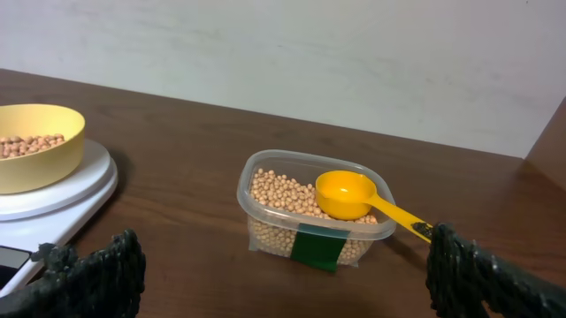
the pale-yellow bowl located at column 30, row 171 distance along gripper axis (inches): 5.9
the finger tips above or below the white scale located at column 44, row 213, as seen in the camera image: below
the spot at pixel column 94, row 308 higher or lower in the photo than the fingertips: lower
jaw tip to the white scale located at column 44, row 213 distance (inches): 11.4
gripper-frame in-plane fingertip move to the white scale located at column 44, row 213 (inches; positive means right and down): -9.0, 3.6
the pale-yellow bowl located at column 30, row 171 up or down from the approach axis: down
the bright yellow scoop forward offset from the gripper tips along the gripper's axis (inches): 8.2
